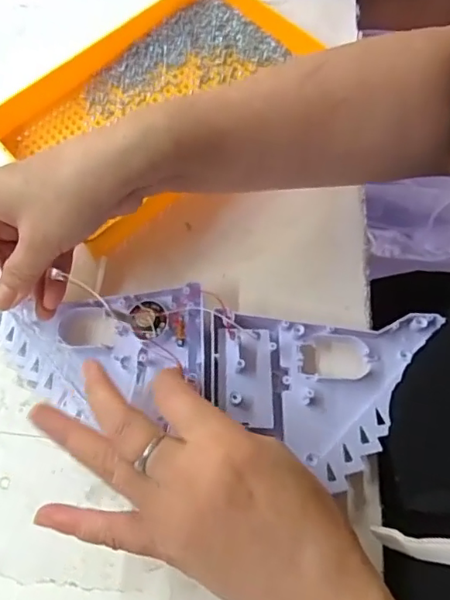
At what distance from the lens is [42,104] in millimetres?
400

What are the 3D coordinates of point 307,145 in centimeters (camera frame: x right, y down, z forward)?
(4.7, -8.8, 29.4)

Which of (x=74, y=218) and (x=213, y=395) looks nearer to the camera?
(x=74, y=218)

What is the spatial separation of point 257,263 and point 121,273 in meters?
0.099

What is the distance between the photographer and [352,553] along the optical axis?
0.849 ft

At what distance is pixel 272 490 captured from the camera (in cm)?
25.7

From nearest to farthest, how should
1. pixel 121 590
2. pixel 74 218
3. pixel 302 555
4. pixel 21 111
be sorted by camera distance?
pixel 302 555
pixel 74 218
pixel 121 590
pixel 21 111

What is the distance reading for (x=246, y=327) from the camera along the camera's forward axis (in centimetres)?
34.7

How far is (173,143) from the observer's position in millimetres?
269

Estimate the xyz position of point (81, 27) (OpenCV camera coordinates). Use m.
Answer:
(-0.135, -0.258, 0.459)

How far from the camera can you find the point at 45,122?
402mm

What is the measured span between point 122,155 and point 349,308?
0.630ft

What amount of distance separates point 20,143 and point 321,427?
306 mm

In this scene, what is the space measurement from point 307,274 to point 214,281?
0.215 feet

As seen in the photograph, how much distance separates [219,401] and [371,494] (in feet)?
0.338

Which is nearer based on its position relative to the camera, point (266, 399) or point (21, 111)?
point (266, 399)

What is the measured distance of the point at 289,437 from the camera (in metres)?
0.330

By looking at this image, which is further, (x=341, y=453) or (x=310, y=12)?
(x=310, y=12)

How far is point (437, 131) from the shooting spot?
30.5 cm

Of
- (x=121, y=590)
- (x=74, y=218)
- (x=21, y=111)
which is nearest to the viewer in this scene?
(x=74, y=218)

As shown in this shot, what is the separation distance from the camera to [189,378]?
334 mm

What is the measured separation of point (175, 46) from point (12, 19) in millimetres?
167

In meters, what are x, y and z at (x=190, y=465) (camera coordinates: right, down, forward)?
(-0.017, 0.075, 0.255)
